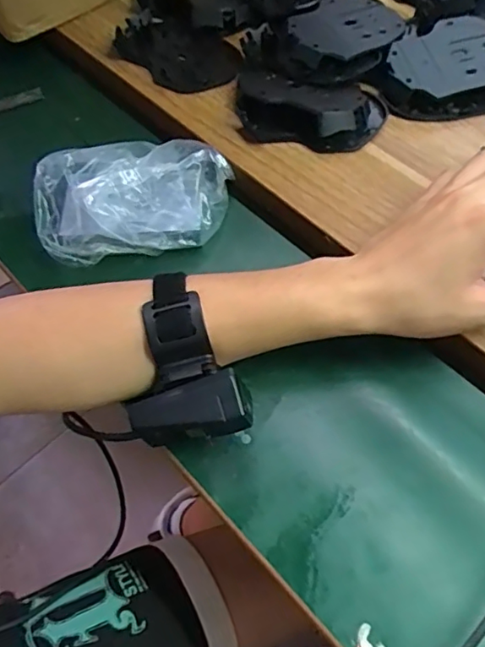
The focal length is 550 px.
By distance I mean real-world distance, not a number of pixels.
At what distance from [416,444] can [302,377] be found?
84mm

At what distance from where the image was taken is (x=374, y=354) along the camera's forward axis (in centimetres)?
37.5

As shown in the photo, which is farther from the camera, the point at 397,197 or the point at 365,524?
the point at 397,197

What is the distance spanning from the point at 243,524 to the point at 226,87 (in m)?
0.344

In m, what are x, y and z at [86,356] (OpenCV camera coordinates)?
(-0.093, 0.020, 0.324)

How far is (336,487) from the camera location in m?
0.338

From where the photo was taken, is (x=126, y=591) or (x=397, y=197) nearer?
(x=397, y=197)

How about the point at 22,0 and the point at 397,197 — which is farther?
the point at 22,0

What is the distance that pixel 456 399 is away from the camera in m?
0.362

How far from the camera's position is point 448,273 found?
1.027ft

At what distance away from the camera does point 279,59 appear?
0.449m

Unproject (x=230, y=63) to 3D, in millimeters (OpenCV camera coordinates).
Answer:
(-11, -228, 470)

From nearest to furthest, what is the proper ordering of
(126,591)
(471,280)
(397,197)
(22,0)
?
(471,280)
(397,197)
(126,591)
(22,0)

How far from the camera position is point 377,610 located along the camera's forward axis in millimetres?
307

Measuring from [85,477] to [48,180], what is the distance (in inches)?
30.79

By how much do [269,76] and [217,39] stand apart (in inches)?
2.91

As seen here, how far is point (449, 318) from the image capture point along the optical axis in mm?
319

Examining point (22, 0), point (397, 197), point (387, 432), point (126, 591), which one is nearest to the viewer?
point (387, 432)

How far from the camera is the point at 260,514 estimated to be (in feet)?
1.086

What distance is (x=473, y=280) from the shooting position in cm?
31.7

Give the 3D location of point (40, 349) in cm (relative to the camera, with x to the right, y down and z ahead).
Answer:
(-12.1, 1.5, 32.4)

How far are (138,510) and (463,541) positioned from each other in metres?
0.701

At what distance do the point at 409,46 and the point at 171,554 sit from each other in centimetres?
48.7
